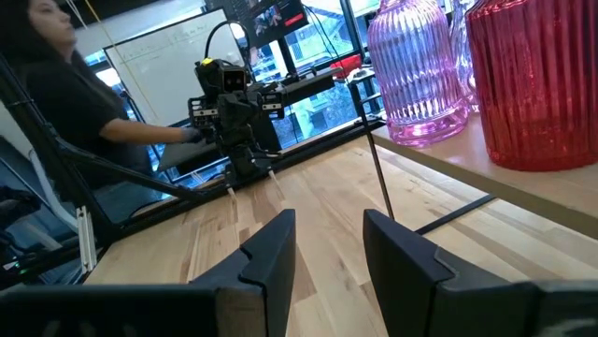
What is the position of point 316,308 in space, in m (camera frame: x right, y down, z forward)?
(0.012, 0.149, 0.322)

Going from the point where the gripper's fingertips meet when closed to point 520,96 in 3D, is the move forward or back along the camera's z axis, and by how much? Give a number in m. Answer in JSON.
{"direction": "forward", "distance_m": 0.039}

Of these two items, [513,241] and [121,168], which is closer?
[513,241]

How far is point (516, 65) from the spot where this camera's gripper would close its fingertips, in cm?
11.8

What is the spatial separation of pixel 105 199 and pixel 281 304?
2.771 feet

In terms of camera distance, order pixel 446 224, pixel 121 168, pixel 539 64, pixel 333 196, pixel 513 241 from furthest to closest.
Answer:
pixel 121 168 → pixel 333 196 → pixel 446 224 → pixel 513 241 → pixel 539 64

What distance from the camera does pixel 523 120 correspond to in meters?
0.153

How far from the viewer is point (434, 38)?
21.6 centimetres

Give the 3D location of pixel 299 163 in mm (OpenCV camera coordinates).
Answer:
(-15, -13, 776)

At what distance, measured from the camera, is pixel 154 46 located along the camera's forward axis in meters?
3.171

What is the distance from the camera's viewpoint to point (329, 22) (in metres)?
3.508

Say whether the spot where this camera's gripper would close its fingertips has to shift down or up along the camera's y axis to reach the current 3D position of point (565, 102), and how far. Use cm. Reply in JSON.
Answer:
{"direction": "up", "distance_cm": 4.9}

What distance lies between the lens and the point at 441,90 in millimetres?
225

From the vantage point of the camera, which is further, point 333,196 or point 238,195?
point 238,195

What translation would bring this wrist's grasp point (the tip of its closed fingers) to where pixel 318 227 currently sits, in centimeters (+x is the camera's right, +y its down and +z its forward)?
(0.9, 7.3, 35.7)

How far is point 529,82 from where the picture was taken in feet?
0.468

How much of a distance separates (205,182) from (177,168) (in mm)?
231

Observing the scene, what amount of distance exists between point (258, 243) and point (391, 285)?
0.128 ft

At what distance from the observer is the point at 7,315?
0.116 ft

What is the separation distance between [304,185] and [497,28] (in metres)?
0.510

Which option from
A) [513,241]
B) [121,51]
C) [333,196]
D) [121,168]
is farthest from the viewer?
[121,51]

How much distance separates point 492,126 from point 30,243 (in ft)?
9.586

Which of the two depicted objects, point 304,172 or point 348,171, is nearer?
point 348,171

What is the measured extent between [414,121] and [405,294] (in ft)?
0.608

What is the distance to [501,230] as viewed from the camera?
1.077 feet

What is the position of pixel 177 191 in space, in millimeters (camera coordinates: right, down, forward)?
(-306, 55, 724)

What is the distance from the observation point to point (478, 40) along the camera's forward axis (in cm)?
15.4
